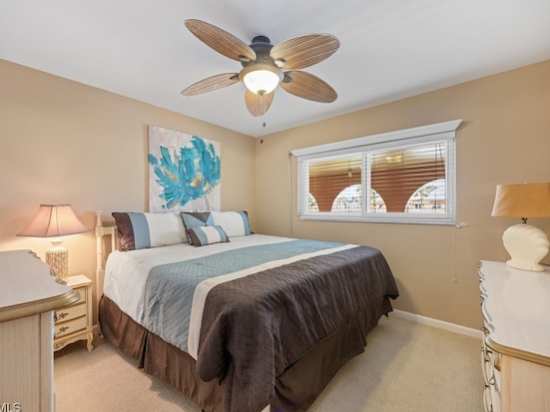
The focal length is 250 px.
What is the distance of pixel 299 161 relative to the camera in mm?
3684

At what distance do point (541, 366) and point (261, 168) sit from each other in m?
3.78

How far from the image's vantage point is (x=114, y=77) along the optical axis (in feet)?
7.60

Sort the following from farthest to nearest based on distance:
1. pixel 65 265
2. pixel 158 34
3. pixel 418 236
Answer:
pixel 418 236, pixel 65 265, pixel 158 34

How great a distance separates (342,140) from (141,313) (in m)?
2.85

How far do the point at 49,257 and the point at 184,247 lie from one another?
1048 millimetres

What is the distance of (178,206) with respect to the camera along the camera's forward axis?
3153 millimetres

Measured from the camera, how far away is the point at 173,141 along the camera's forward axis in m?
3.07

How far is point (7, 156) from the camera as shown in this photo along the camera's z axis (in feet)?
6.60

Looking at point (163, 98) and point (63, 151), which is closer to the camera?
point (63, 151)

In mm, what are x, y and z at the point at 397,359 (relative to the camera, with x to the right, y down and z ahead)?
(992, 1247, 2054)

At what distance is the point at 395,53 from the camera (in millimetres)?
2000

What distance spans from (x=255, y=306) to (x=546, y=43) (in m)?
2.78

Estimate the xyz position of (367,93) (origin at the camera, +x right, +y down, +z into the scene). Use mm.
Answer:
(975, -1193, 2684)

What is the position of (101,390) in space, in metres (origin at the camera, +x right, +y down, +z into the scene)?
(-1.18, 1.25, 1.68)

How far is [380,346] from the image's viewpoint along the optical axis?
2.24m

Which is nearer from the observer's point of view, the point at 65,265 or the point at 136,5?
the point at 136,5

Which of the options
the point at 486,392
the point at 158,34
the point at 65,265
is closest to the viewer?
the point at 486,392

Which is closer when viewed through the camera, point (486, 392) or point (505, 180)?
point (486, 392)

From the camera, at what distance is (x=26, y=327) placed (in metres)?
0.67

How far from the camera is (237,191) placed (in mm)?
3959

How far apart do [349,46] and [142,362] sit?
2.81 metres

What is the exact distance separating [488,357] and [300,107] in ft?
8.94
